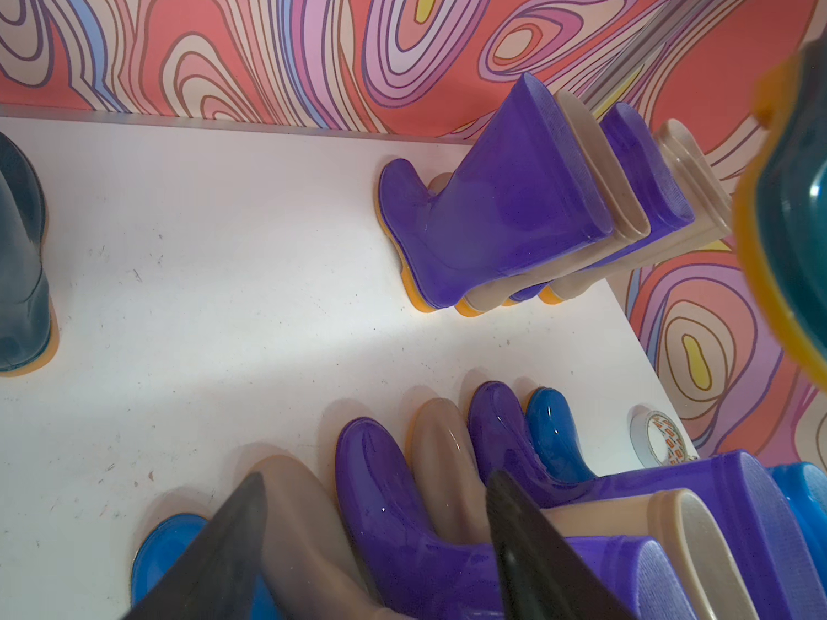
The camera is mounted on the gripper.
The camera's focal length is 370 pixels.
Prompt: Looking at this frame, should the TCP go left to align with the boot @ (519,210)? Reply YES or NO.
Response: NO

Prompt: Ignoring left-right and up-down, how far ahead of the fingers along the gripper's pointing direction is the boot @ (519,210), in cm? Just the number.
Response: 30.3

